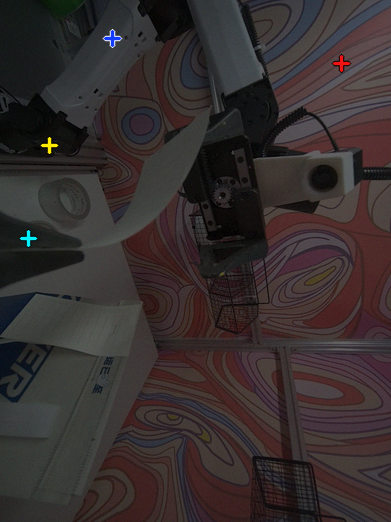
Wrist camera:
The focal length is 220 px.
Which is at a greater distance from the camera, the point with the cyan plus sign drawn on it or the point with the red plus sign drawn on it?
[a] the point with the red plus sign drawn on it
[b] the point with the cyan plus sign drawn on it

[a] the point with the red plus sign drawn on it

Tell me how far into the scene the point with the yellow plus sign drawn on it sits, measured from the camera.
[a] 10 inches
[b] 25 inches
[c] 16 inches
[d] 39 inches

[c] 16 inches

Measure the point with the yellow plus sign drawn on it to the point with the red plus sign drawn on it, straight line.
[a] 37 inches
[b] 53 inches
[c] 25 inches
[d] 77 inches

[c] 25 inches

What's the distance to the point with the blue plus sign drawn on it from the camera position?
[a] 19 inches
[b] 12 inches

[b] 12 inches

